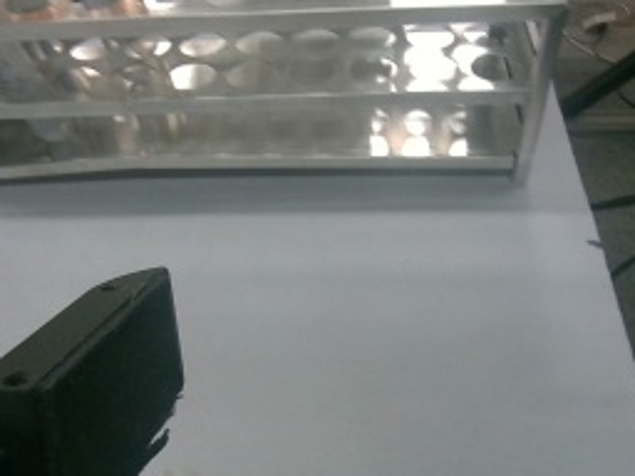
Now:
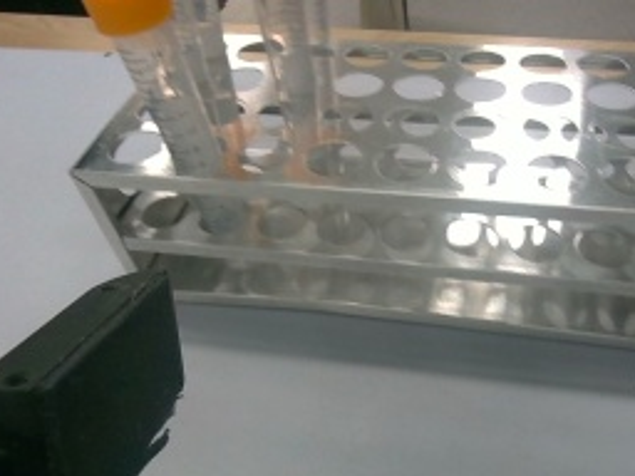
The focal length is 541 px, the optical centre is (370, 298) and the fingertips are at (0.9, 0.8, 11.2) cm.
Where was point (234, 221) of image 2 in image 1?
[55, 72]
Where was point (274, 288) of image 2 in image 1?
[112, 147]
